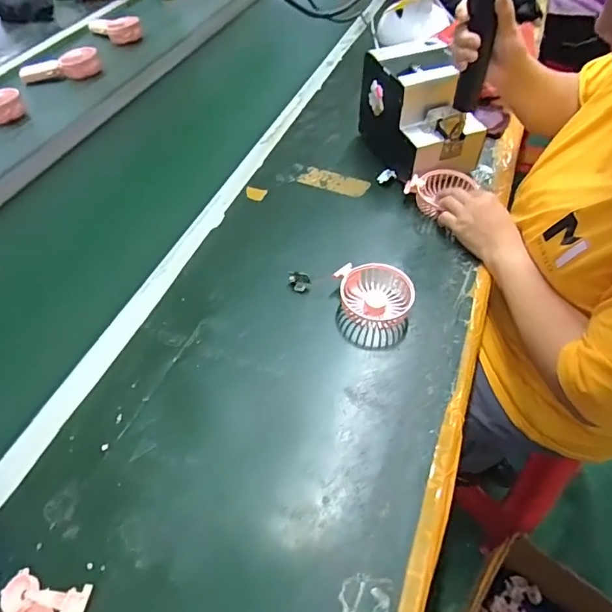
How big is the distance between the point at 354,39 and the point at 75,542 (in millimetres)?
1100

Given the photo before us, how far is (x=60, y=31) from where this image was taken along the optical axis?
1247mm

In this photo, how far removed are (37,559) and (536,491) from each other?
844 millimetres

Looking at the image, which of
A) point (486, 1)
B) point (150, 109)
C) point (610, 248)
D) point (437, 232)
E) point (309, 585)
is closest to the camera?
point (309, 585)

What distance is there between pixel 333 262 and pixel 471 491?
668 mm

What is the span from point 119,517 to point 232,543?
11.2 centimetres

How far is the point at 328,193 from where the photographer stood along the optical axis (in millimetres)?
743

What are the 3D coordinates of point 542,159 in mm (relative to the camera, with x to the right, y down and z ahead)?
(329, -203, 651)

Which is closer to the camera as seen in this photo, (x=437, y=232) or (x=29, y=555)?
(x=29, y=555)

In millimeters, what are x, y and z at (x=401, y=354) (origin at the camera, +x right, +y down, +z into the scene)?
(113, 57, 555)

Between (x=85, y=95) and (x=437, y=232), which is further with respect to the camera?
(x=85, y=95)

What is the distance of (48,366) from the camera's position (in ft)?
2.494

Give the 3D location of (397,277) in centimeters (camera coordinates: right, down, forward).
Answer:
(11.5, -3.6, 58.9)

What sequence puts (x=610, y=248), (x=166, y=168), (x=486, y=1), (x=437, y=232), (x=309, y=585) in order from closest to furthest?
(x=309, y=585), (x=610, y=248), (x=486, y=1), (x=437, y=232), (x=166, y=168)

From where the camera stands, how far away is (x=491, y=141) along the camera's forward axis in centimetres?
80.9

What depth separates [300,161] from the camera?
31.07 inches

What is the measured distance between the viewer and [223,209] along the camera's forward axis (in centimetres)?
71.9

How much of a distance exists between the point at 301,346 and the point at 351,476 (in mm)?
163

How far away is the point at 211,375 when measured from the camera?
541mm

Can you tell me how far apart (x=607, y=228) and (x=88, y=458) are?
59.0 cm

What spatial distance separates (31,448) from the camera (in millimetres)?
493

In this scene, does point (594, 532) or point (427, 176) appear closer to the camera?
point (427, 176)

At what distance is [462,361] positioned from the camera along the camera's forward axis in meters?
0.542
